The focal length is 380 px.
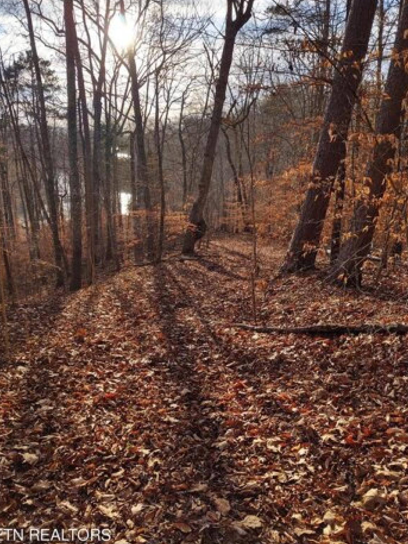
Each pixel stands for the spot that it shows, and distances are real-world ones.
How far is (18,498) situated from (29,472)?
0.29 metres

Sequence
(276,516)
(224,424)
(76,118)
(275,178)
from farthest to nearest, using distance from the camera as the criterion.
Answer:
(275,178)
(76,118)
(224,424)
(276,516)

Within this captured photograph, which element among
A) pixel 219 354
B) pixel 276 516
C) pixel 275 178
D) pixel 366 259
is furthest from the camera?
pixel 275 178

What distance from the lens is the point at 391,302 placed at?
576 cm

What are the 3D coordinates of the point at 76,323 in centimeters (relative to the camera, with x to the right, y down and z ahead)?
(-241, 97, 722)

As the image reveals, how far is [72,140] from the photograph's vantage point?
34.7 feet

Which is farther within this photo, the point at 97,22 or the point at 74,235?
the point at 97,22

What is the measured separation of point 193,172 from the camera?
86.8ft

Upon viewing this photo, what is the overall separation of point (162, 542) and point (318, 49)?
4518mm

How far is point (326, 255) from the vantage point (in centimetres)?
1069

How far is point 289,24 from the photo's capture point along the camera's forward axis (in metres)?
4.56

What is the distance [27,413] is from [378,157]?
5.47 meters

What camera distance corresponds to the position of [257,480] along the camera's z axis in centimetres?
312

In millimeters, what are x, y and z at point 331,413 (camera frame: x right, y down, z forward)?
(1272, 1421, 3822)

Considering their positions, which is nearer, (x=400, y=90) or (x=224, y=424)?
(x=224, y=424)

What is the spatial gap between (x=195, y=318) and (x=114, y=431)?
3470 mm

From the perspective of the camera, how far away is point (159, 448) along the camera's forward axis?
3618 mm

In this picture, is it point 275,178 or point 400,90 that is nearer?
point 400,90

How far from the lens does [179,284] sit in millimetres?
9835

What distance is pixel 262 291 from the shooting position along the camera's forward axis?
8.10m

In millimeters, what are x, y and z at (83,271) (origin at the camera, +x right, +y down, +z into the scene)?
(-5762, -14, 18439)

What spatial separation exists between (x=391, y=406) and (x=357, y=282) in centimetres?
320

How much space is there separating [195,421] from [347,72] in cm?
614
